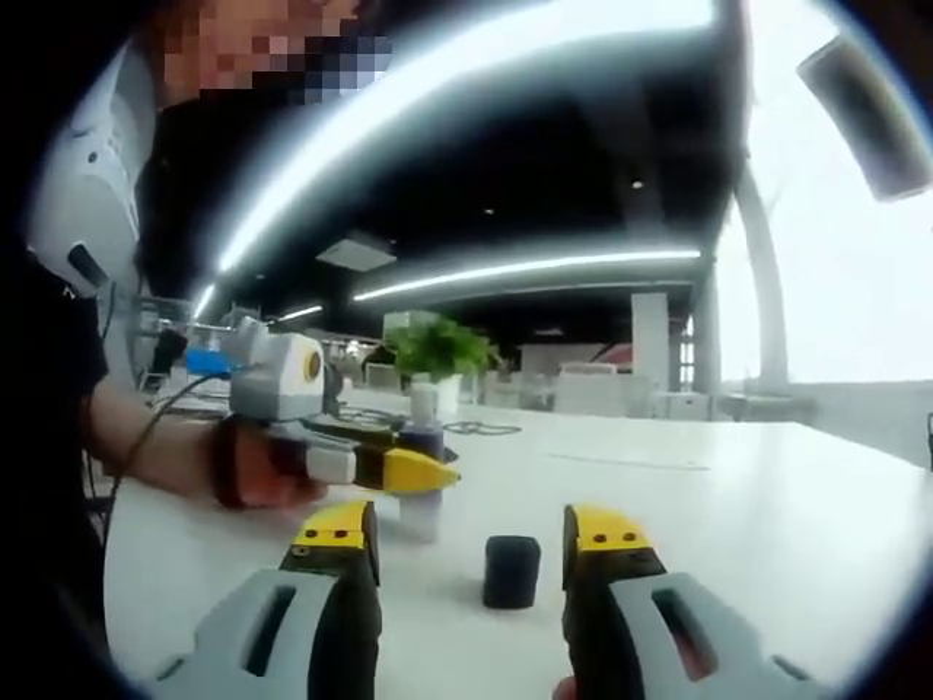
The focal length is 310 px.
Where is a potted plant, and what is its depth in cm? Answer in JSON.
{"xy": [439, 350], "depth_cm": 95.9}
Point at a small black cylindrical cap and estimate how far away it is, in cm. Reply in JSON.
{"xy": [513, 557], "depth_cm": 13.6}
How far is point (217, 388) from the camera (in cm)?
85.0
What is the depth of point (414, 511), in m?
0.200
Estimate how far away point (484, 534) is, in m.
0.224
